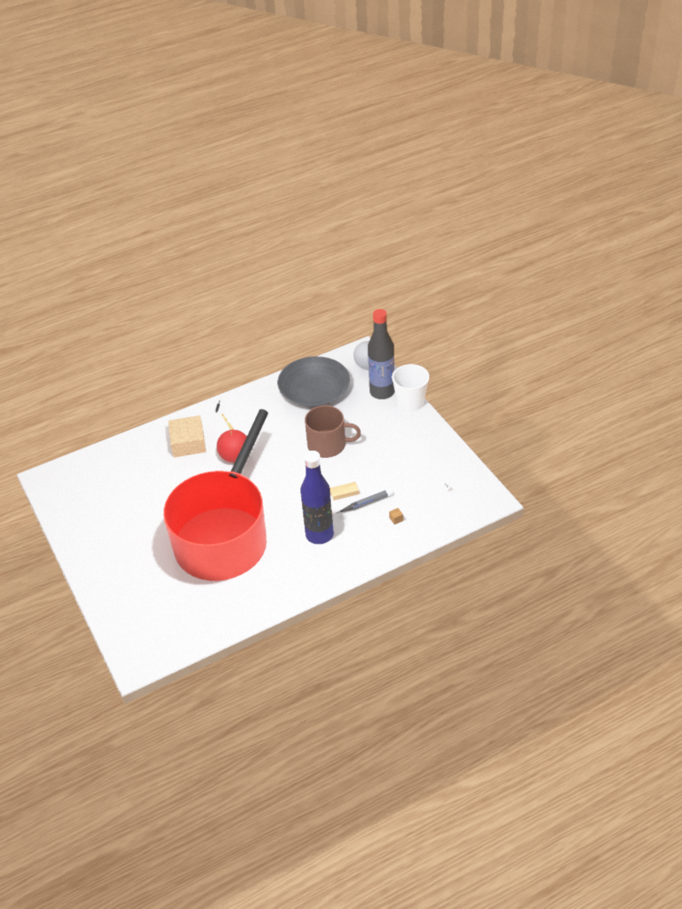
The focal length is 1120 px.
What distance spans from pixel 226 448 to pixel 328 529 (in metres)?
0.317

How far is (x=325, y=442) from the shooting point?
244.0cm

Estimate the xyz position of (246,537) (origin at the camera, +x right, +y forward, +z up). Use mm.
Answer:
(-185, 2195, -163)

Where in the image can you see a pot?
(218, 518)

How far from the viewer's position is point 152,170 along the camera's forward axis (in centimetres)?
474.1

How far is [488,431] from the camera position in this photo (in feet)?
11.684

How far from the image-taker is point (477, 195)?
14.734 ft

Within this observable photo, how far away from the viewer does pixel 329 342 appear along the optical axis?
3906 millimetres

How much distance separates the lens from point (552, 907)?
2.509 m

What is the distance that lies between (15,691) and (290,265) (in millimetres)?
1953

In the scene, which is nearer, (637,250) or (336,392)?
(336,392)

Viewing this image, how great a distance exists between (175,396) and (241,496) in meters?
1.480

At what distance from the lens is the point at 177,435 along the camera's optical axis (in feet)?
8.160

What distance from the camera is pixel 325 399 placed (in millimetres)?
2603

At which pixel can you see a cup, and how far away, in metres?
(410, 386), 2.588 metres

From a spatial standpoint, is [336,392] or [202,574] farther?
[336,392]

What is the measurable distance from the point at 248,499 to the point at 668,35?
137.39 inches

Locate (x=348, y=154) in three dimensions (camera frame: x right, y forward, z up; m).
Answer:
(0.032, 4.757, 1.276)

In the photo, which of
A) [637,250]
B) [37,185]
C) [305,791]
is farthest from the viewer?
[37,185]
